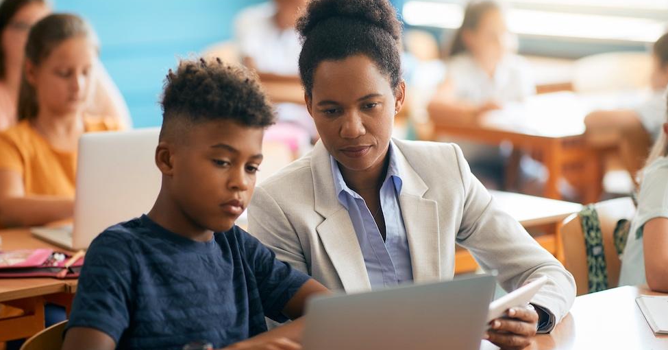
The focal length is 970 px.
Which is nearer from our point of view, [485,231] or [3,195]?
[485,231]

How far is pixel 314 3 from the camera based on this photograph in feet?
5.81

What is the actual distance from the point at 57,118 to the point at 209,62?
4.96 ft

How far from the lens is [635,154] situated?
12.6 ft

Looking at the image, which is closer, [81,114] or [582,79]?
[81,114]

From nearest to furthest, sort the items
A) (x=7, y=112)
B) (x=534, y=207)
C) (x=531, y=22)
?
(x=534, y=207), (x=7, y=112), (x=531, y=22)

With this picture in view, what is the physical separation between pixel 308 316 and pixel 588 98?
4156 millimetres

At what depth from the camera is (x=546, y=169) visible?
14.3 ft

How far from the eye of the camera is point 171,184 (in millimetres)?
1411

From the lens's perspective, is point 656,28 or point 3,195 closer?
point 3,195

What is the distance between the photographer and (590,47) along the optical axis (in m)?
5.88

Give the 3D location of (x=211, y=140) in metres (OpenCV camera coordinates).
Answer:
(-0.17, -0.05, 1.36)

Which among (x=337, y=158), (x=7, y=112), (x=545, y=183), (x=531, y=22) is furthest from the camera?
(x=531, y=22)

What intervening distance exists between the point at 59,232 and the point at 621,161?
128 inches

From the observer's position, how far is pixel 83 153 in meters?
2.23

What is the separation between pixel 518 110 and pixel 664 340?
323 cm

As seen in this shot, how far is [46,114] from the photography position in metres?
2.82

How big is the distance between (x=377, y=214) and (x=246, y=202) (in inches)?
18.9

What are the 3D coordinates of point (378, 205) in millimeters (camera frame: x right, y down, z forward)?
(84, 58, 1835)

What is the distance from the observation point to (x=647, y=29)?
18.6ft

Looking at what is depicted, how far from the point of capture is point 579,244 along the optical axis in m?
2.26

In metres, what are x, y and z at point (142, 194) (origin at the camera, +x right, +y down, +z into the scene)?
(-0.46, 0.05, 2.32)

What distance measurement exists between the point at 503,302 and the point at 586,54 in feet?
15.7
